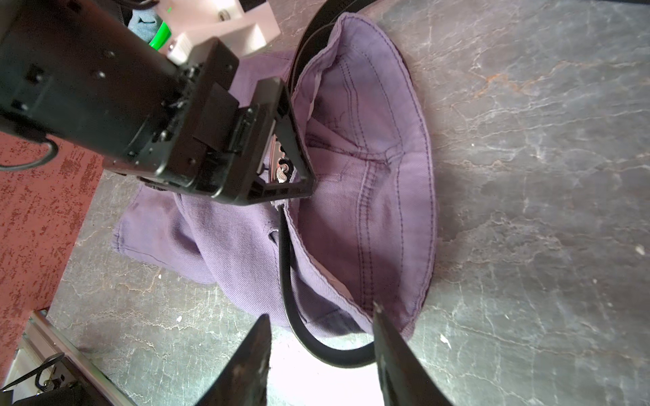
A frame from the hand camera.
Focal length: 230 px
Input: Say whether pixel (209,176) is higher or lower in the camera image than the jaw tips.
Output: higher
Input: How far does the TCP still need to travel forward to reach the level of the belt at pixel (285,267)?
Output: ~2.9 inches
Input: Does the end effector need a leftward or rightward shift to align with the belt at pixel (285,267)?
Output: left
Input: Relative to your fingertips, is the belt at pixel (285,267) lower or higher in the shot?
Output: higher
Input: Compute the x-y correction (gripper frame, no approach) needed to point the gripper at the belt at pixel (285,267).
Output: left 1.1 inches, down 1.4 inches
